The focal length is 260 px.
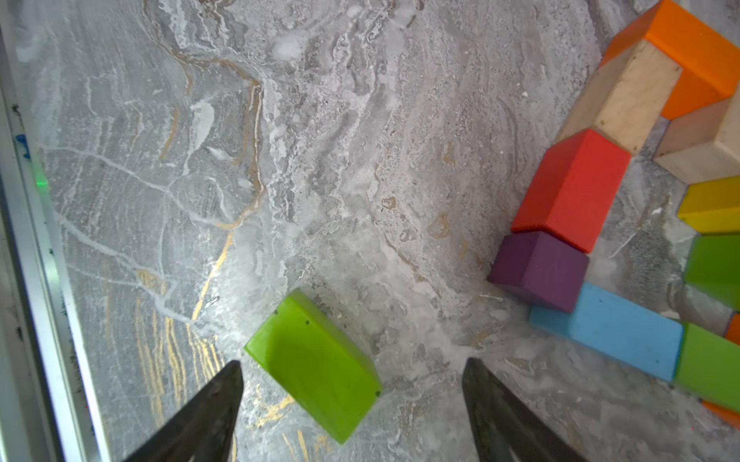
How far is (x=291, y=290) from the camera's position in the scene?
0.145 metres

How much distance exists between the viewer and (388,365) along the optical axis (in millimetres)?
146

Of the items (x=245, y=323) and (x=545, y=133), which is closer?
(x=245, y=323)

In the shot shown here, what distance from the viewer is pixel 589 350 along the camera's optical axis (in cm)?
15.5

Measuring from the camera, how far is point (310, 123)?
0.155 m

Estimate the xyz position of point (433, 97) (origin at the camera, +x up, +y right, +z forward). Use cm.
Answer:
(7.6, 4.9, 16.2)

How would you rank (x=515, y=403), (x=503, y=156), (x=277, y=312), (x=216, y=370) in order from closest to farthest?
(x=515, y=403)
(x=277, y=312)
(x=216, y=370)
(x=503, y=156)

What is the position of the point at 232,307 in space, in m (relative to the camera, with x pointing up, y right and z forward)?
(-0.041, -0.067, 0.142)

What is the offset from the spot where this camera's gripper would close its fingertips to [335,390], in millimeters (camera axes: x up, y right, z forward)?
(-17, -9, 20)

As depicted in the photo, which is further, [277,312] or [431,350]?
[431,350]

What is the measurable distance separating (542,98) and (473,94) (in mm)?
46

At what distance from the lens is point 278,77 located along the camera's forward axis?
15.6 cm

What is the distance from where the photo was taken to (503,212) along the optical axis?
15.9 centimetres

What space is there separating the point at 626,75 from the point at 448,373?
0.182m

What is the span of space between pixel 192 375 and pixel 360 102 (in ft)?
0.566

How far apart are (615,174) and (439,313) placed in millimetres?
115

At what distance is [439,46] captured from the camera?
166mm

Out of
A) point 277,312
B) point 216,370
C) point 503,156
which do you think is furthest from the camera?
point 503,156

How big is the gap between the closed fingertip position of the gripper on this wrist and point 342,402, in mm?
30

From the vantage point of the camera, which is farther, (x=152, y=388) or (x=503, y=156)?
(x=503, y=156)

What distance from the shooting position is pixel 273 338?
11.6cm

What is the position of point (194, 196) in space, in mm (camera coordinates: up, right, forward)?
(16, -91, 146)

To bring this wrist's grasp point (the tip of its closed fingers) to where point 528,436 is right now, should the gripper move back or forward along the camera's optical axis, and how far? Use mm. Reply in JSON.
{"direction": "back", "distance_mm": 34}

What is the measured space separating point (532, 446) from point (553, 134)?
0.171m

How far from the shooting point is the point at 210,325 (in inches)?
5.54

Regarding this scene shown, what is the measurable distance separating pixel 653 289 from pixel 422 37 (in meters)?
0.207

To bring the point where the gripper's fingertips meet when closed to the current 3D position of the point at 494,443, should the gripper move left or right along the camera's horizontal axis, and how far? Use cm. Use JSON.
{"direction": "right", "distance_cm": 4.2}
